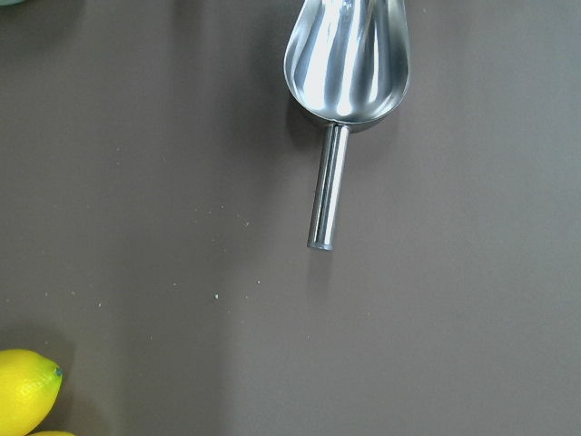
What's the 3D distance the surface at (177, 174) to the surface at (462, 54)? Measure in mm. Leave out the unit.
270
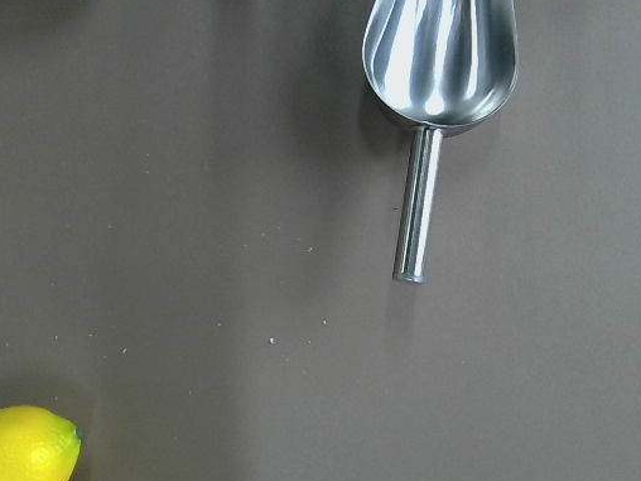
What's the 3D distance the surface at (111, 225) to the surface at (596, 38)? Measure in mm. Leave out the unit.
359
